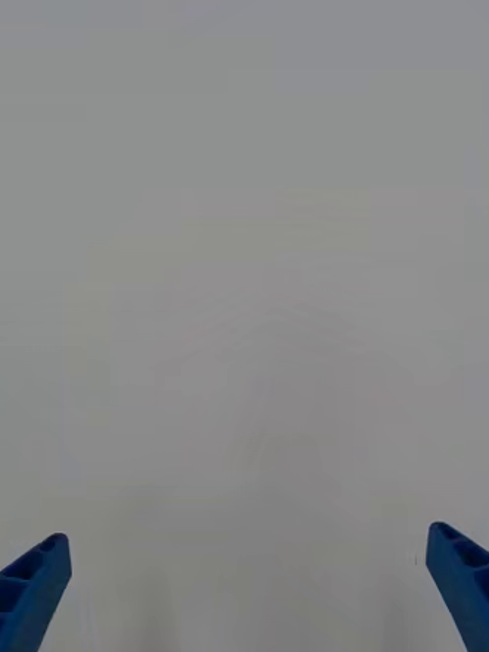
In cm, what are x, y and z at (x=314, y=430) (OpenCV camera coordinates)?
(2.6, 3.9, 21.3)

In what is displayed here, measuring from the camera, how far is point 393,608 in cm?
22.9

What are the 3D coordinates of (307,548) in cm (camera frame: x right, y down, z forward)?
(2.5, 8.9, 22.5)

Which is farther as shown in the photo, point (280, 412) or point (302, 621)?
point (302, 621)

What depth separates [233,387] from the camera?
0.212 metres

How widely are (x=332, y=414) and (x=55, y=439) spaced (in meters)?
0.107

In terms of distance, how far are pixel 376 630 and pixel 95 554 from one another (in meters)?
0.123

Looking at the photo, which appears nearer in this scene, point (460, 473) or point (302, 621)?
point (460, 473)

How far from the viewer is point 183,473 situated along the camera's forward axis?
221 mm

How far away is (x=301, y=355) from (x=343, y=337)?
0.016 meters

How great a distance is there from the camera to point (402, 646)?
0.233 metres

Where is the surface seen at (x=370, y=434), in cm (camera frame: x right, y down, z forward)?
(4.7, 4.1, 21.2)

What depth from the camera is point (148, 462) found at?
0.221m

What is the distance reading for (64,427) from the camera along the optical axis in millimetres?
220

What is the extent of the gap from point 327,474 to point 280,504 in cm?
2.2

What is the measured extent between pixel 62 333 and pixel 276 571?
0.127 metres

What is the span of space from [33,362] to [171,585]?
108 millimetres

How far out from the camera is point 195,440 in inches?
8.57

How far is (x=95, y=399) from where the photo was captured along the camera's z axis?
0.217 metres

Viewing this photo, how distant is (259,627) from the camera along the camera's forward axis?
23.6cm
